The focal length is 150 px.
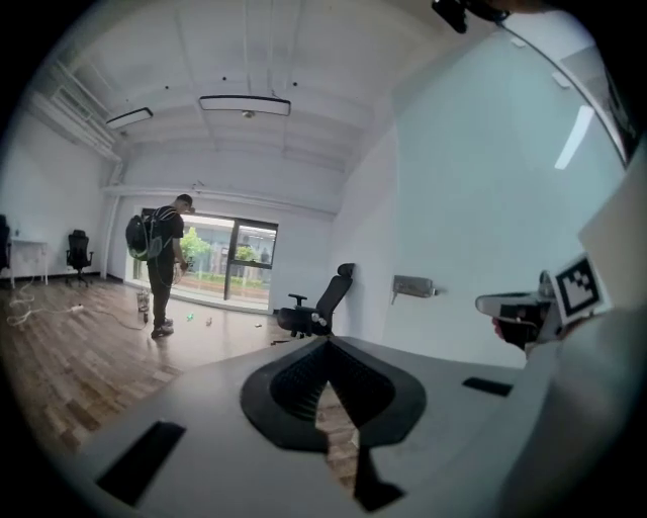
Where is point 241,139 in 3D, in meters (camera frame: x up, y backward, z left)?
(2.543, -2.475, 1.740)

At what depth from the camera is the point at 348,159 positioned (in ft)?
9.062

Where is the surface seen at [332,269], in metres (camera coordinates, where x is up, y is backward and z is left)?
(-0.181, -2.742, -0.149)

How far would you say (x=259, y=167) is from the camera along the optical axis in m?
2.756

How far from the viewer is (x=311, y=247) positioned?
10.137 ft

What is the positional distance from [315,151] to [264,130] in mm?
1119

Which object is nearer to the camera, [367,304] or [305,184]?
[367,304]

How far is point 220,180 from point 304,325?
3186 millimetres

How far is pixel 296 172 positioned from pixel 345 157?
107.6 cm

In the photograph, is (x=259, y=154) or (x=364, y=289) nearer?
(x=364, y=289)

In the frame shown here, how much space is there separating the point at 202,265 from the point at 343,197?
132.51 inches

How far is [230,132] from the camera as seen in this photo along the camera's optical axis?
2268mm

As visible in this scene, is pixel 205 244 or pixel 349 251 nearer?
pixel 349 251

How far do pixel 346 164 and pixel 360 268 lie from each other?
2.353 m

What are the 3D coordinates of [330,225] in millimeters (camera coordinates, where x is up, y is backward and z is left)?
(728, -3151, -131)

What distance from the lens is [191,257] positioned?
2866mm

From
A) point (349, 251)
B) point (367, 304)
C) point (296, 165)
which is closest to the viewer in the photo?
point (367, 304)

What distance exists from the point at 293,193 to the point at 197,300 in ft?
9.806

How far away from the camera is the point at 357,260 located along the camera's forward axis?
1.820 meters

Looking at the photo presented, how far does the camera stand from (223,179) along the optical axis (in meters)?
2.593

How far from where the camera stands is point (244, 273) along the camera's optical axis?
3130 millimetres

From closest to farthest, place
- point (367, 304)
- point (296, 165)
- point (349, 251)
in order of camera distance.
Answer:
point (367, 304), point (349, 251), point (296, 165)

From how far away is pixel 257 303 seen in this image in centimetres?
316.2
